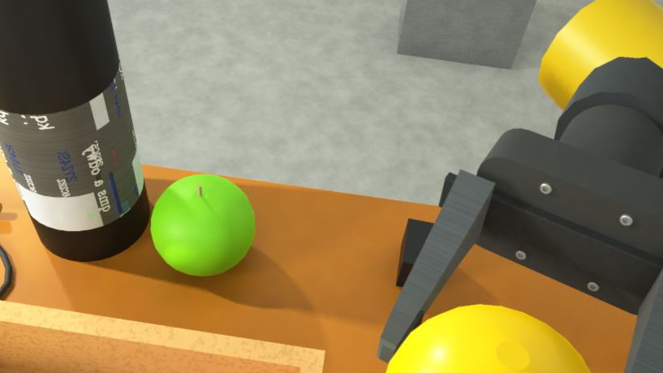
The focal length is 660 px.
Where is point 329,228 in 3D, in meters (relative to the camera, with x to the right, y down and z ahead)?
(-0.001, 0.035, 0.547)

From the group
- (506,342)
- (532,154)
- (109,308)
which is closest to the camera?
(506,342)

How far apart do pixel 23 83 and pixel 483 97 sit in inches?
70.93

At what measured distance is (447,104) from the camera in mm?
2008

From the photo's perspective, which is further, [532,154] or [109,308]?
[109,308]

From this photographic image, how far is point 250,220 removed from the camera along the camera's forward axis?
48.3 cm

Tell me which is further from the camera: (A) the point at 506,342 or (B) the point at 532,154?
(B) the point at 532,154

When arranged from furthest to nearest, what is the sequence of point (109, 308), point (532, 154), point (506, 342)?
point (109, 308) → point (532, 154) → point (506, 342)

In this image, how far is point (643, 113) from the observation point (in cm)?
33.0

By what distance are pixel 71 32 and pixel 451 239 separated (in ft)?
0.777

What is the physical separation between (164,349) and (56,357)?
0.082m

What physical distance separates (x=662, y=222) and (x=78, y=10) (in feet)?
1.001

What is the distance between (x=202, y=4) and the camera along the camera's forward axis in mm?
2231

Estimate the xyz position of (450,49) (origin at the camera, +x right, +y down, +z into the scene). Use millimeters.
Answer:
(379, -435, 2106)

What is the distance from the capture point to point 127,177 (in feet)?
1.548

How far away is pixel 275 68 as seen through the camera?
2048 mm

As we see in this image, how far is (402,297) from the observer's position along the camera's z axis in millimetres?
250

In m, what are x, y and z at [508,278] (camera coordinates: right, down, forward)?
(0.142, 0.074, 0.529)

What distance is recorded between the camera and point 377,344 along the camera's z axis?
0.482 meters

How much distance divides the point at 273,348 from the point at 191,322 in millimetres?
112

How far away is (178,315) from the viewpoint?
1.587 ft

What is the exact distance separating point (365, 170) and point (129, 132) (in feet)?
4.484
